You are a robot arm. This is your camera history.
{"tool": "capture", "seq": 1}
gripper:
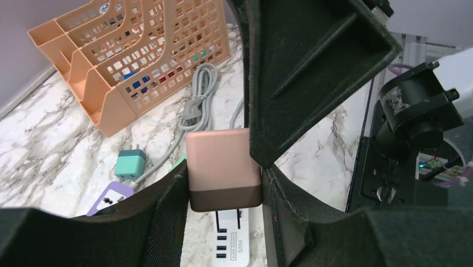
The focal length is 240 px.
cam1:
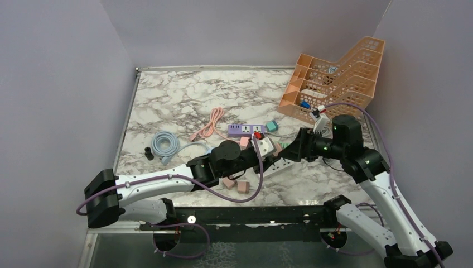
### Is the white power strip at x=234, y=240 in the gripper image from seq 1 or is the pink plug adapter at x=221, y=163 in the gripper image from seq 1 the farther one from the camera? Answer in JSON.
{"result": "white power strip"}

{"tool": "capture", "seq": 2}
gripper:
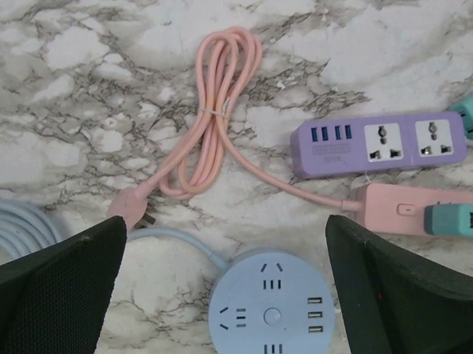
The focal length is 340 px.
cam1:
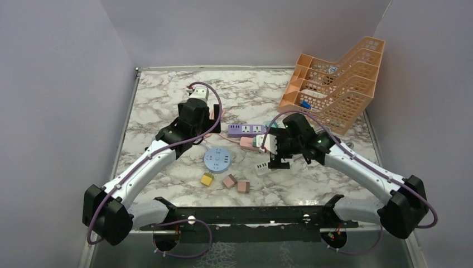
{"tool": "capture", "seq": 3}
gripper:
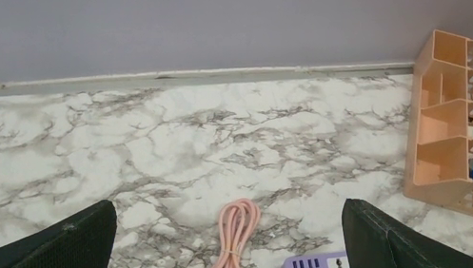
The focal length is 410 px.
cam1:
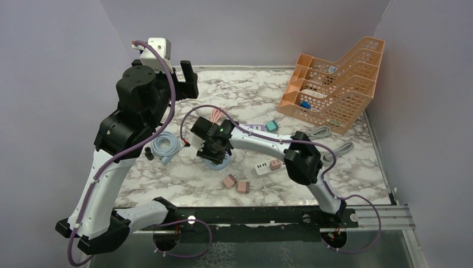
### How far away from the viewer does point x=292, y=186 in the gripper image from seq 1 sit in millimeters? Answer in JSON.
{"result_mm": 101}

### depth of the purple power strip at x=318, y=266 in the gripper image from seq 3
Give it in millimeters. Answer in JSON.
{"result_mm": 561}

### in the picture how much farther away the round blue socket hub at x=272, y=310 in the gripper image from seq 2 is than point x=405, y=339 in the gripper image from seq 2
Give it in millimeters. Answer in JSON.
{"result_mm": 206}

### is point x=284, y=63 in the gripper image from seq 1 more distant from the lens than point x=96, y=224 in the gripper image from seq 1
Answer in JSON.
{"result": true}

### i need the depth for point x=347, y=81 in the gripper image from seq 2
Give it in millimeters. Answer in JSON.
{"result_mm": 345}

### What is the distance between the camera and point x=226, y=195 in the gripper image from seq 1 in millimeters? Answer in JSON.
{"result_mm": 129}

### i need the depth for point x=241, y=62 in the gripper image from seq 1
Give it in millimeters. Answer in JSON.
{"result_mm": 549}

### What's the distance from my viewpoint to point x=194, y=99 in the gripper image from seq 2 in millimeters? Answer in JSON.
{"result_mm": 333}

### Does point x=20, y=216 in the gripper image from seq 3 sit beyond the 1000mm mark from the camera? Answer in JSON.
{"result": false}

